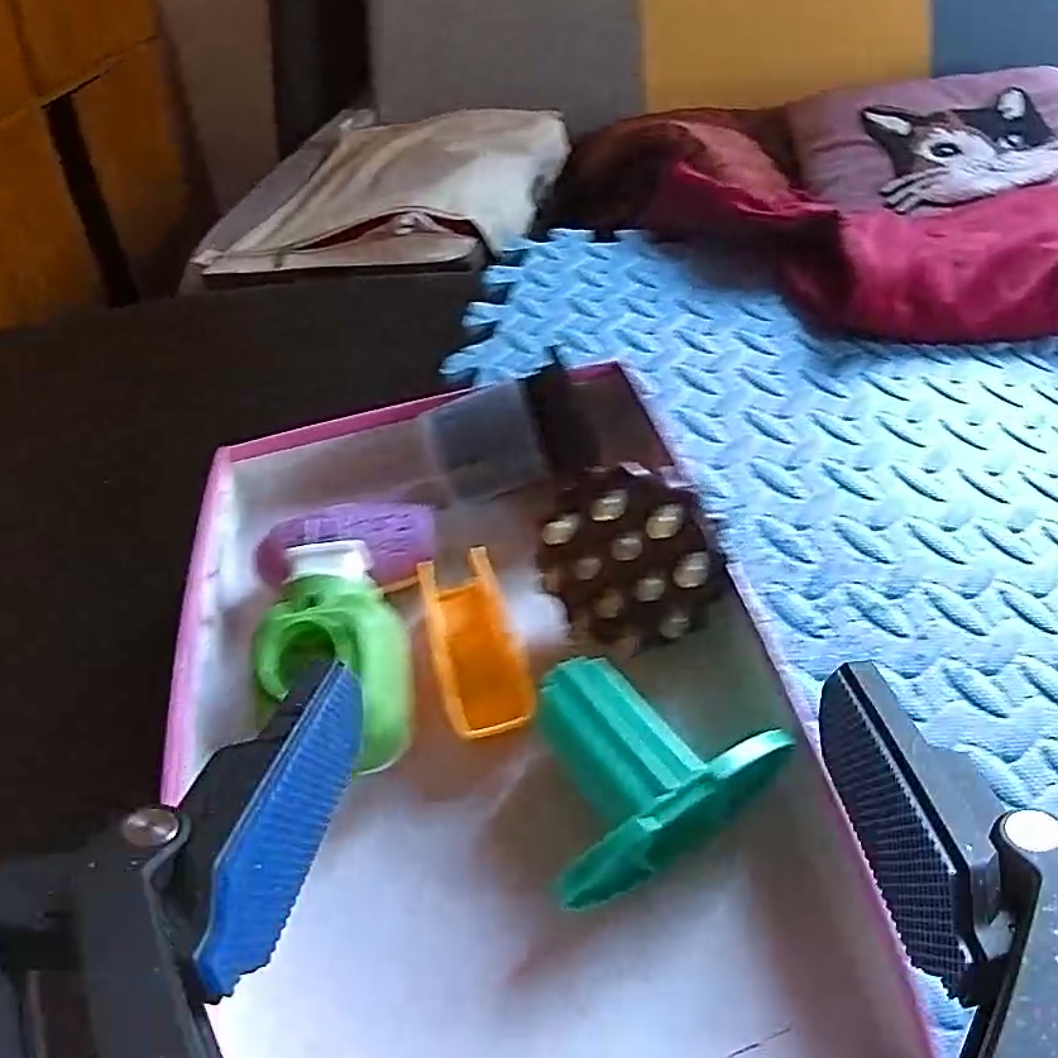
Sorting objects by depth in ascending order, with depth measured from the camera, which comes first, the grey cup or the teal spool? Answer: The teal spool
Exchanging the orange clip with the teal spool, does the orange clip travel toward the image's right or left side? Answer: Right
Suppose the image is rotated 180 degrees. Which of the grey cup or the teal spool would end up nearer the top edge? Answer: The teal spool
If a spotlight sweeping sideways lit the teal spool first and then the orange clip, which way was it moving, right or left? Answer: Left
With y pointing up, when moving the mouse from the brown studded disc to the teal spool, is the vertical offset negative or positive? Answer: Negative
